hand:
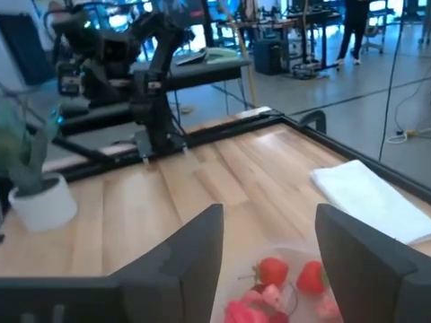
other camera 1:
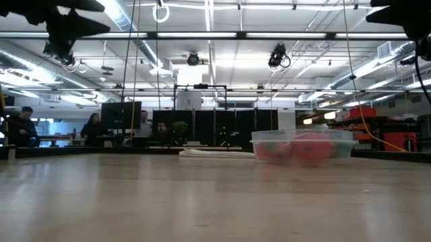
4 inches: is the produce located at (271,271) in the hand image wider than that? No.
